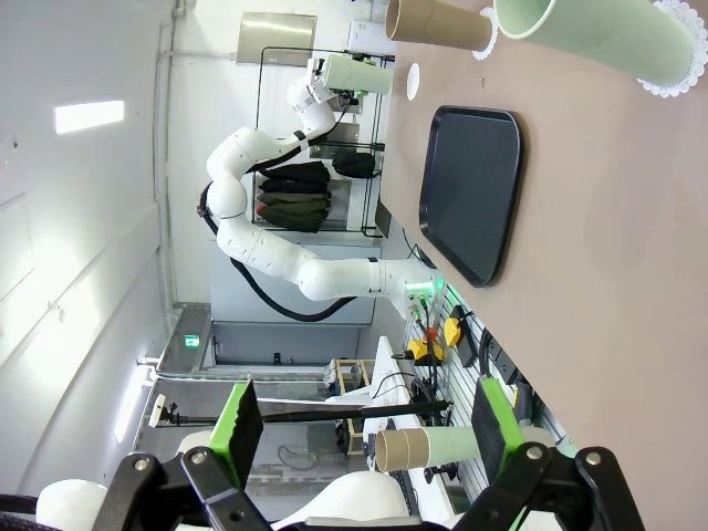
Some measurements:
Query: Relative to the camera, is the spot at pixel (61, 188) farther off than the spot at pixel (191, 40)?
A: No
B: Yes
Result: A
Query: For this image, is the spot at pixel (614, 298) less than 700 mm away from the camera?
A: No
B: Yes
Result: B
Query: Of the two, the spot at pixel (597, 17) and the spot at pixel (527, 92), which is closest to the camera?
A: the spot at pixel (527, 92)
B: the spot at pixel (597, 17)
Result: B
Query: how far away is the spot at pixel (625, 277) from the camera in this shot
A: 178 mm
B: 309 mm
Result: B
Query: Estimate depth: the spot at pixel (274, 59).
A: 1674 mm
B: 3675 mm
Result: B
